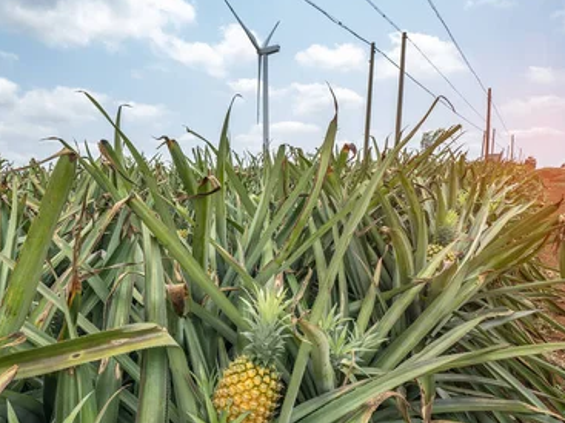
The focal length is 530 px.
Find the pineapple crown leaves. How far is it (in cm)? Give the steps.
Pixel: (265, 326)
Opposite edges: (264, 365), (267, 288)
Size in the image = sqrt((267 - 264)^2 + (365 - 288)^2) = 77 px
Real size ≈ 13.4 cm
Depth = focal length * real size / size in the image = 530 * 13.4 / 77 = 92.2 cm
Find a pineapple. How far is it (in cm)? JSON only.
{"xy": [256, 369], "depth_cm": 88.7}
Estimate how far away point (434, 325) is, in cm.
119.7
